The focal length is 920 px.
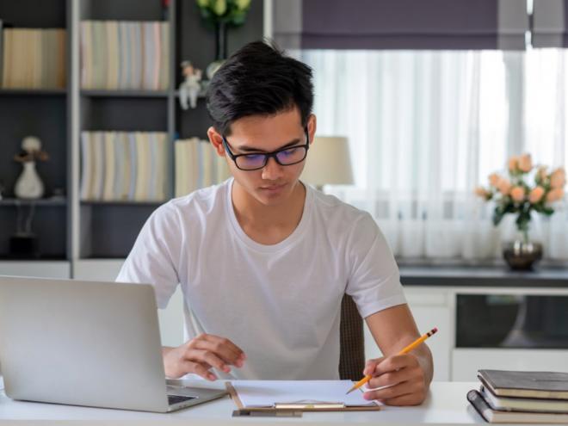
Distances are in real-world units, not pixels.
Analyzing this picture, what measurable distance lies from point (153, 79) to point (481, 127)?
4.84 feet

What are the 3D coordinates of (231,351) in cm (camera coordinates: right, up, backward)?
(-9, -24, -161)

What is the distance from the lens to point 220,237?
2.06 m

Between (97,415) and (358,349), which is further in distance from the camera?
(358,349)

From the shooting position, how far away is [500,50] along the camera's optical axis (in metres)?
4.09

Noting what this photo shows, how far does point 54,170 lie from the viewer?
4.16 metres

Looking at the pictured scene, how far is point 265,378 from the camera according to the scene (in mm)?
2061

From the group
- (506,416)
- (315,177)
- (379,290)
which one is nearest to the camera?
(506,416)

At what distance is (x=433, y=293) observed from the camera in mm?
3676

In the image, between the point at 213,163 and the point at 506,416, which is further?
the point at 213,163

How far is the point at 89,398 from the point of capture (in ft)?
5.06

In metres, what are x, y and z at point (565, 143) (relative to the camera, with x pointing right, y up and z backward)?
(1.26, 0.31, -4.12)

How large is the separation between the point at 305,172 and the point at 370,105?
0.71 metres

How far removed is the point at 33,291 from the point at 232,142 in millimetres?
549

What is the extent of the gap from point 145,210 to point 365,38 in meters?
1.26

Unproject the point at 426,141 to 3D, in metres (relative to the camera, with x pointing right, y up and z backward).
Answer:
(0.65, 0.32, -4.18)

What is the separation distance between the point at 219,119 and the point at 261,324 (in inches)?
18.4

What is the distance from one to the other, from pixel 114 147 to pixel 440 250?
1.52 metres

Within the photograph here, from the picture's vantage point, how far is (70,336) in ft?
4.96

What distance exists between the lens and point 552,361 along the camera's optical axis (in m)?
3.60

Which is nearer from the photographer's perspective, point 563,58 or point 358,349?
point 358,349

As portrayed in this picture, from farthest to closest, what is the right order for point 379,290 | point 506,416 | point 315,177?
point 315,177, point 379,290, point 506,416

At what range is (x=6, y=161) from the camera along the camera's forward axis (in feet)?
13.6
